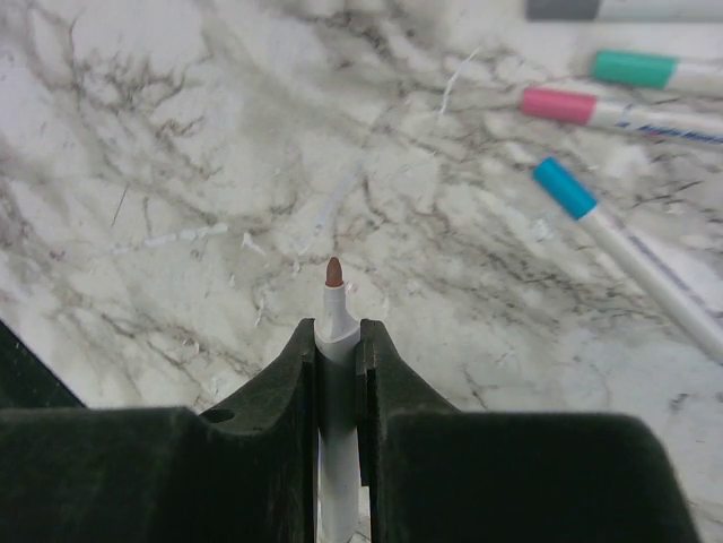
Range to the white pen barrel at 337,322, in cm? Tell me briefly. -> Measured from the camera, the white pen barrel at 337,322 is 12.7 cm away.
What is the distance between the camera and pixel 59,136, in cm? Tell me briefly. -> From where the picture was taken, pixel 59,136 is about 29.6 cm away.
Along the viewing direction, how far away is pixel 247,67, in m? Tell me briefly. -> The camera is separated from pixel 247,67 by 0.250 m.
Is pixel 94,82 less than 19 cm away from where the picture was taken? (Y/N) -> N
